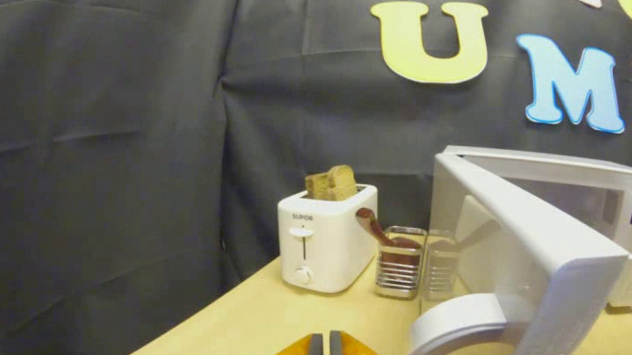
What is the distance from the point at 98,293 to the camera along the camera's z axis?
482 mm

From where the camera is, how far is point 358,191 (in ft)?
2.075

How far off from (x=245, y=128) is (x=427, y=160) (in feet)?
1.803

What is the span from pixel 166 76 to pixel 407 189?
29.78 inches

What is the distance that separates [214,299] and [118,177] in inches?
20.57

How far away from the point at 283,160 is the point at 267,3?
2.182 feet

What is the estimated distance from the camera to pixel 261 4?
0.868 metres

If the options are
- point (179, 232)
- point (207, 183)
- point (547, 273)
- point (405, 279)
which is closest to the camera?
point (547, 273)

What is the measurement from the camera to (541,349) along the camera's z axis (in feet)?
0.221

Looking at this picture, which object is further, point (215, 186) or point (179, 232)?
point (215, 186)

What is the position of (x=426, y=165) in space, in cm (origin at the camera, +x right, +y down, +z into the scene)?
(29.4, -4.0, 73.9)

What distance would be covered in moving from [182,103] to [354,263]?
666 mm

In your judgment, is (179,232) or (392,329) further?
(179,232)

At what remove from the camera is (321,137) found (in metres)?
0.826

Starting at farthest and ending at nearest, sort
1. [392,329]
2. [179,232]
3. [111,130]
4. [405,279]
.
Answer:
1. [179,232]
2. [111,130]
3. [405,279]
4. [392,329]

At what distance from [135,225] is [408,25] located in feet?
3.147

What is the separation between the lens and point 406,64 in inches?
28.64

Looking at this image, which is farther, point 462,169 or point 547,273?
point 462,169

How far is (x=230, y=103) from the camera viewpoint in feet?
2.903

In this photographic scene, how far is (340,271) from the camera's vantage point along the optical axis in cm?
46.9

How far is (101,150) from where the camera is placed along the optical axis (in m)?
0.533

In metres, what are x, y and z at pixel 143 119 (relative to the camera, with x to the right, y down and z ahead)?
(-0.438, -0.179, 0.637)

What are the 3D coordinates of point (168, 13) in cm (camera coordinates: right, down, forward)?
(-44.6, -57.6, 66.1)
